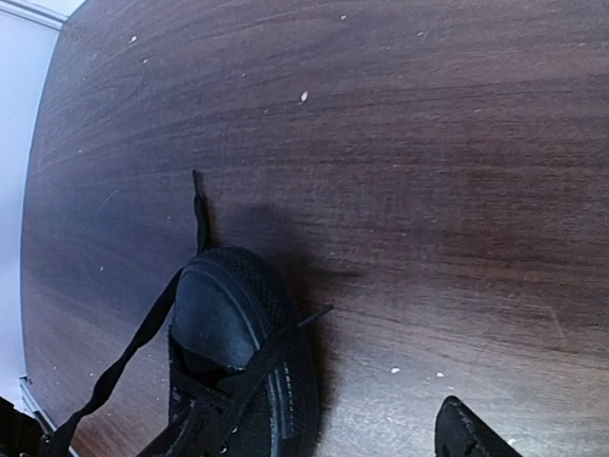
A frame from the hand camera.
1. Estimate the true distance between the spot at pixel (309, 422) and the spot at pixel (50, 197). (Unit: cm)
45.2
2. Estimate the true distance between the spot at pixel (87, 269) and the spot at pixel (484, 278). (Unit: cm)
35.6
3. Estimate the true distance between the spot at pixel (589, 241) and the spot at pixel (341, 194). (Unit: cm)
11.9
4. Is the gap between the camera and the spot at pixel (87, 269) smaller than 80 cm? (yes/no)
Yes.
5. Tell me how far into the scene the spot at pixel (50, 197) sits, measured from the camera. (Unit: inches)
16.2
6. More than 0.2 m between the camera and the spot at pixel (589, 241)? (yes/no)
No.
